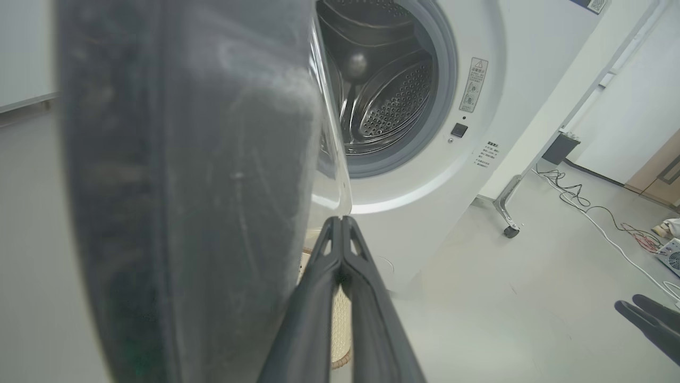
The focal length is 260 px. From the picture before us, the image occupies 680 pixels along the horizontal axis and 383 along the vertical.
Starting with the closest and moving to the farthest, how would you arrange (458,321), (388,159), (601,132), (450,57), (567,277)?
(450,57) < (388,159) < (458,321) < (567,277) < (601,132)

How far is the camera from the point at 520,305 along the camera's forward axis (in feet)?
2.69

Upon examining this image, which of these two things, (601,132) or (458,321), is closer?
(458,321)

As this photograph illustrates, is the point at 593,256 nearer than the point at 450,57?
No

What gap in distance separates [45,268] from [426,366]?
2.733ft

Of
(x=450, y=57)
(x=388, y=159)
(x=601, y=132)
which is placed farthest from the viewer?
(x=601, y=132)

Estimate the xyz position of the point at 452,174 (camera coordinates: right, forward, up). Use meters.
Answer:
(0.210, 0.470, 0.020)

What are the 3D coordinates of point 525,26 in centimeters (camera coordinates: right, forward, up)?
(25.5, 33.7, 21.4)

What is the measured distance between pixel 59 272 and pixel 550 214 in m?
2.08

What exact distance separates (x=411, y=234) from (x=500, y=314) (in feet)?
1.57

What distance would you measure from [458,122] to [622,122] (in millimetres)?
3476

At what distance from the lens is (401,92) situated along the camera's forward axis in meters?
0.73

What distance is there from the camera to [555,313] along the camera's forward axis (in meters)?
0.83

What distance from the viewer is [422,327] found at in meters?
0.65

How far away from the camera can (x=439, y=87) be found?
0.41 metres

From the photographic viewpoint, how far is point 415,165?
0.49 meters

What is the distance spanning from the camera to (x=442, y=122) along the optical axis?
438mm

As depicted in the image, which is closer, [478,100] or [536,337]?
[478,100]

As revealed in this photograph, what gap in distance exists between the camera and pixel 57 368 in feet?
1.28

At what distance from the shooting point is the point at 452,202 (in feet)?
1.65

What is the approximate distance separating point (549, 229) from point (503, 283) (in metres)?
0.71

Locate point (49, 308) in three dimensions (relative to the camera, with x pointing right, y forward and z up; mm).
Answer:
(-530, 451, -227)
